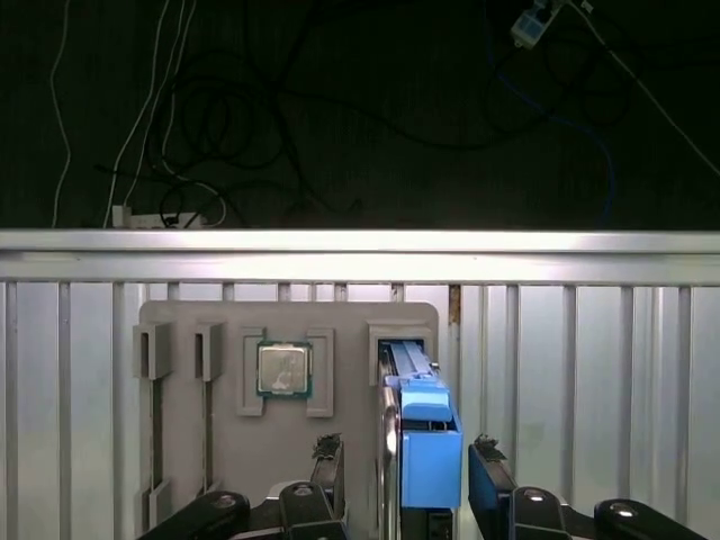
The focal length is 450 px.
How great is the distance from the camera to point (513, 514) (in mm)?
100

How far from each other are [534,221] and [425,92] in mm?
434

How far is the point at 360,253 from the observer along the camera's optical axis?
0.314m

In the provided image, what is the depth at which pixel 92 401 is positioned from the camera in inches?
12.54

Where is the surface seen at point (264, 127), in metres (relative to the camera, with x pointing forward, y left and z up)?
(1.155, 0.247, 0.385)

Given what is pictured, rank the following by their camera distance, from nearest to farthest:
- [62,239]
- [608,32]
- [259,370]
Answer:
[259,370]
[62,239]
[608,32]

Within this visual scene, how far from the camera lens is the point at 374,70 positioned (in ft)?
3.737

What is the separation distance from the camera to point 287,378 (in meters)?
0.295

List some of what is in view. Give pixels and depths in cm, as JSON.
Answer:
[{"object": "grey slotted holder", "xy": [224, 317], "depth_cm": 30.7}, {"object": "blue-framed grey-metal disk", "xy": [429, 444], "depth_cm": 15.3}]

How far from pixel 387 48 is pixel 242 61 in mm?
379

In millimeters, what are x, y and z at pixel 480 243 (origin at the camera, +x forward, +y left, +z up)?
(311, -85, 22)

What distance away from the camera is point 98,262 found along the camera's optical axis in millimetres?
318

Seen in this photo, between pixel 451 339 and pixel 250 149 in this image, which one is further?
pixel 250 149

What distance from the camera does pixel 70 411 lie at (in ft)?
1.046

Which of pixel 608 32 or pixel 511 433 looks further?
pixel 608 32

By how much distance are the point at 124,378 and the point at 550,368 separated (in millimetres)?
304

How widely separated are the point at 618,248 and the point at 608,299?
0.120ft

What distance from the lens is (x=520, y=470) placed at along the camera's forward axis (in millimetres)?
312
